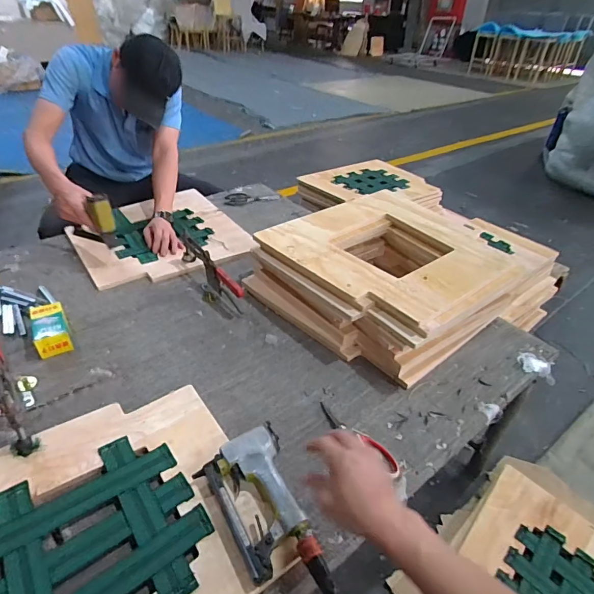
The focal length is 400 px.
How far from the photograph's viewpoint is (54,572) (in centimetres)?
53.1

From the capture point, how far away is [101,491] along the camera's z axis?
619 mm

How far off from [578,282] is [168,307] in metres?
2.000

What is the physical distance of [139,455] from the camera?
2.191ft

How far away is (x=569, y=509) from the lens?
1073mm

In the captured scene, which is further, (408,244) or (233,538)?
(408,244)

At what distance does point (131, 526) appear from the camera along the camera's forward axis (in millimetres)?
582

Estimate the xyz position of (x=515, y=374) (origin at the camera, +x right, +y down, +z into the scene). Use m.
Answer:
(0.462, 0.163, 0.848)

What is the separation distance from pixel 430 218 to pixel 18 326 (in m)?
1.045

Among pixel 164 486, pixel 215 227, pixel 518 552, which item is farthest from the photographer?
pixel 215 227

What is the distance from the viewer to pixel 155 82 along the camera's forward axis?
111.0cm

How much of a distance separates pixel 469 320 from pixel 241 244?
2.254 ft

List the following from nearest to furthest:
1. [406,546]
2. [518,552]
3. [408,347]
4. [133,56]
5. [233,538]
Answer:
1. [406,546]
2. [233,538]
3. [408,347]
4. [518,552]
5. [133,56]

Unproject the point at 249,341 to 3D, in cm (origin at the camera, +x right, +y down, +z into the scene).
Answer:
(-10.8, 10.2, 91.4)

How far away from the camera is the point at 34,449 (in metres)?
0.663

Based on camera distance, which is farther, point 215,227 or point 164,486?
point 215,227

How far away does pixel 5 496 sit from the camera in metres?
0.602

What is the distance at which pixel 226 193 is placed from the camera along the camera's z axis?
152.8 cm

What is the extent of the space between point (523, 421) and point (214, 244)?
1142mm

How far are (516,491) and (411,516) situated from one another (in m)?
0.840

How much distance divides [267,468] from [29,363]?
57.4 cm

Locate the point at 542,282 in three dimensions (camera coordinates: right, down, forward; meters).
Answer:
(0.904, -0.052, 1.476)

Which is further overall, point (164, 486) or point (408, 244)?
point (408, 244)
